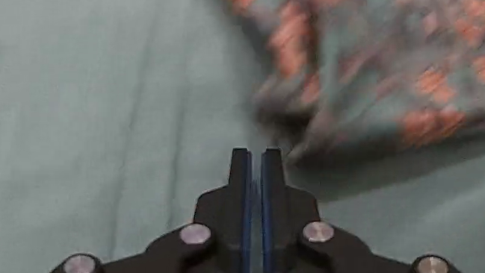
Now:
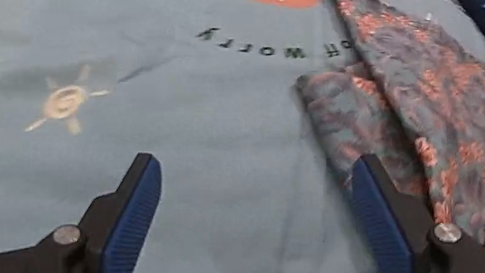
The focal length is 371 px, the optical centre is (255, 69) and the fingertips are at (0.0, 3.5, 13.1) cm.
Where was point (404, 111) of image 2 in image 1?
out of view
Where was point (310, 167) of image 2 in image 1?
out of view
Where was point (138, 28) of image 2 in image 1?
out of view
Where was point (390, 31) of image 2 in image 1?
out of view
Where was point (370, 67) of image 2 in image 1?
out of view
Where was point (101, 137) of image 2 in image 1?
out of view
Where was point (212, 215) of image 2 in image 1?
[81, 43]
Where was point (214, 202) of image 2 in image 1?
[83, 31]
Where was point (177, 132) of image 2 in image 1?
out of view
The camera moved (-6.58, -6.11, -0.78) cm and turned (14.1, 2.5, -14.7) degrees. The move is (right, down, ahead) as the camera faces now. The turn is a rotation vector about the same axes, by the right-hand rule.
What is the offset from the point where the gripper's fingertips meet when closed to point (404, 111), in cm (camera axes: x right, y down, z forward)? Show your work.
Same point in image 1: out of view, so can't triangulate
Estimated depth ≈ 20.4 cm
Right of the camera ≈ 8.7 cm
Down from the camera ≈ 2.5 cm
Offset = (right, down, depth) − fingertips = (8.7, 2.5, 20.4) − (0.0, 3.5, 13.1) = (8.7, -1.0, 7.3) cm
Between the fingers? no
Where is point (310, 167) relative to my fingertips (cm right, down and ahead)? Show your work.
Same point in image 1: out of view, so can't triangulate
Estimated depth ≈ 18.7 cm
Right of the camera ≈ 2.9 cm
Down from the camera ≈ 5.1 cm
Offset = (right, down, depth) − fingertips = (2.9, 5.1, 18.7) − (0.0, 3.5, 13.1) = (2.9, 1.6, 5.6) cm
Between the fingers? no
